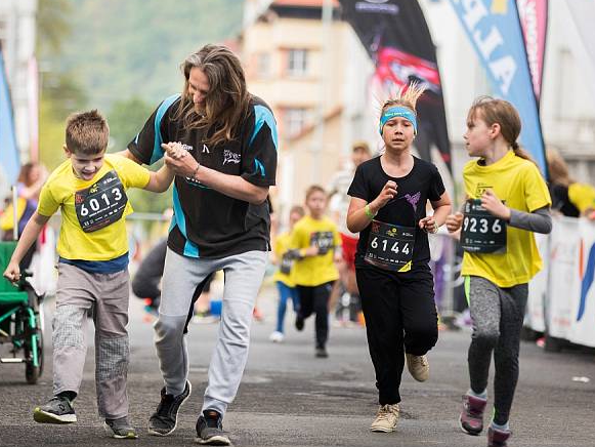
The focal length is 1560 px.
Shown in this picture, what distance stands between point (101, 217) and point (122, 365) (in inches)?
30.2

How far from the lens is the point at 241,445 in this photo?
7724 millimetres

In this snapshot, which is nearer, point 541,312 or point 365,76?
point 541,312

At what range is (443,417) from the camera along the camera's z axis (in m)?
9.55

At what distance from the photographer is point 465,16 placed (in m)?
17.7

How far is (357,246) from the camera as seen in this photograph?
8857mm

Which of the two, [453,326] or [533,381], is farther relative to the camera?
[453,326]

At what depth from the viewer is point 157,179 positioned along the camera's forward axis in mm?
7943

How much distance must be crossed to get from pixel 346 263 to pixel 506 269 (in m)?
13.6

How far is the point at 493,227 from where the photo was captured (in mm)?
7821

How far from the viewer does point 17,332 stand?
1183cm

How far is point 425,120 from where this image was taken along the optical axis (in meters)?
20.0

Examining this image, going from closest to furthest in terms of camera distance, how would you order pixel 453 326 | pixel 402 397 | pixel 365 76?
pixel 402 397 → pixel 453 326 → pixel 365 76

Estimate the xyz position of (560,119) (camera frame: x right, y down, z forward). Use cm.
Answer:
(957, -378, 5692)

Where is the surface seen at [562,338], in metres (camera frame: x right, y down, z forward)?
(2.86, 1.24, 16.89)

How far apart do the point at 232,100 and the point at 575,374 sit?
269 inches

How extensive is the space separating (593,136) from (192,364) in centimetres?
4459

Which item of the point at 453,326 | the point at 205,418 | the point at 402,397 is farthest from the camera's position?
the point at 453,326

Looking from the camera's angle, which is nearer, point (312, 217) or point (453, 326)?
point (312, 217)

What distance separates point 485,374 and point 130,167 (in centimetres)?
207

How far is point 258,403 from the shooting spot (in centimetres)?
994

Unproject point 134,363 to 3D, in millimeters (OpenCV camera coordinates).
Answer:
(-1392, 1196, 13315)

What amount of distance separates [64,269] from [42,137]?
7079 cm
